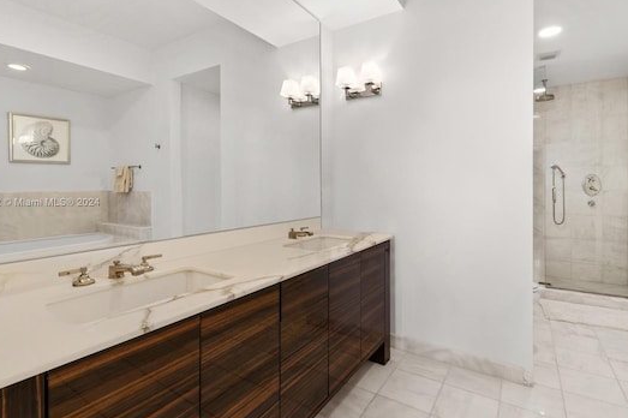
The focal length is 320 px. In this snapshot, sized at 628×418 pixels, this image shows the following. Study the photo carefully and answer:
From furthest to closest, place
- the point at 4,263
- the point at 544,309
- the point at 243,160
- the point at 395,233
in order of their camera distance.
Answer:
the point at 544,309, the point at 395,233, the point at 243,160, the point at 4,263

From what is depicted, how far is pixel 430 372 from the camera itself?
2.05m

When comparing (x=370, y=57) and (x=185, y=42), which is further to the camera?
(x=370, y=57)

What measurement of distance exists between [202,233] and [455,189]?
157cm

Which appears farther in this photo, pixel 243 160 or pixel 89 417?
pixel 243 160

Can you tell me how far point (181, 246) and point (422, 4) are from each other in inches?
84.9

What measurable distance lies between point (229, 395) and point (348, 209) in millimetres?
1680

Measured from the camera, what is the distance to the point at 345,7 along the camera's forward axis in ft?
7.34

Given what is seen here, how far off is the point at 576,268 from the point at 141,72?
4.93 meters

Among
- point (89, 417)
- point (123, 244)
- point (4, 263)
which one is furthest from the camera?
point (123, 244)

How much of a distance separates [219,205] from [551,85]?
442cm

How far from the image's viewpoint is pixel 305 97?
7.74ft

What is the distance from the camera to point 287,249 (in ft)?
6.17

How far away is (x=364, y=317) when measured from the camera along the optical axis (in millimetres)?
1894

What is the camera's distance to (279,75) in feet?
7.14

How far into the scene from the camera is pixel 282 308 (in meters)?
1.27

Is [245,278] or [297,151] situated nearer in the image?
[245,278]

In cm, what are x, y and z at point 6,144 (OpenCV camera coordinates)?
(-99, -21, 110)

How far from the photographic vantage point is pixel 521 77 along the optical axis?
1.83m

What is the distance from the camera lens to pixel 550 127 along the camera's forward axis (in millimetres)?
3967

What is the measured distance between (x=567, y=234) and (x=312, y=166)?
3.66m

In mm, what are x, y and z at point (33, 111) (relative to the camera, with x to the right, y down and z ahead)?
(-951, -333, 1149)

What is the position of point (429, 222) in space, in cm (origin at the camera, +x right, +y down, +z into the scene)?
(79, 9, 218)
